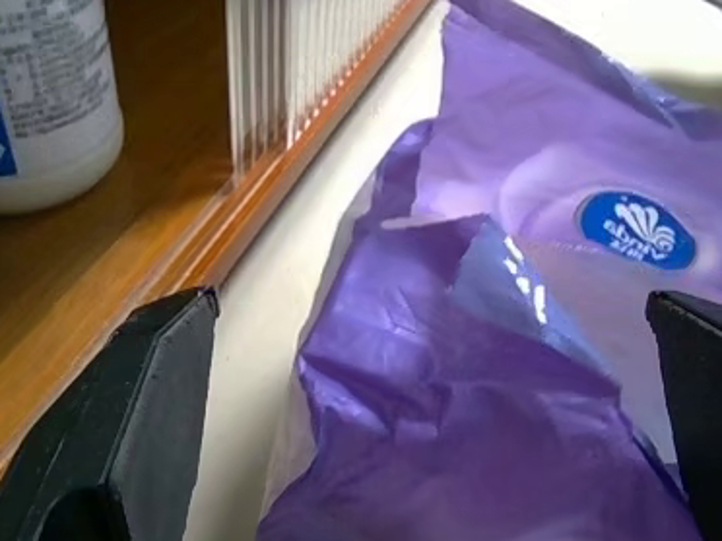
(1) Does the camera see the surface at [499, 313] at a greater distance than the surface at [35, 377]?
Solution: no
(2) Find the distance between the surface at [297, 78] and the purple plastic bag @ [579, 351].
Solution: about 14.2 cm
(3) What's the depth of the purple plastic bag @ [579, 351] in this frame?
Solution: about 11.5 cm
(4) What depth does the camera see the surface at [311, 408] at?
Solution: about 11.7 cm
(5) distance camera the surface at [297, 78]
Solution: about 22.8 cm
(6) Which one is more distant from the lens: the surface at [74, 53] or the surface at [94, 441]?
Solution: the surface at [74, 53]
